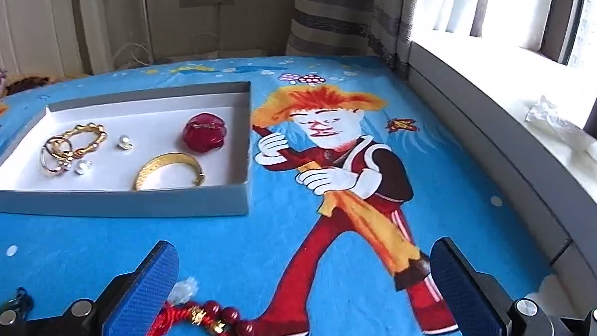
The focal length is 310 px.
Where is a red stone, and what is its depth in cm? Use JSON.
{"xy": [204, 132], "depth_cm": 26.7}
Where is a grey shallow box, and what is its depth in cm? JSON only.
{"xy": [154, 116], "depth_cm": 32.6}
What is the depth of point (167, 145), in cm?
28.5
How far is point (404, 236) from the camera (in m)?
0.214
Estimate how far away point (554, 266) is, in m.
0.181
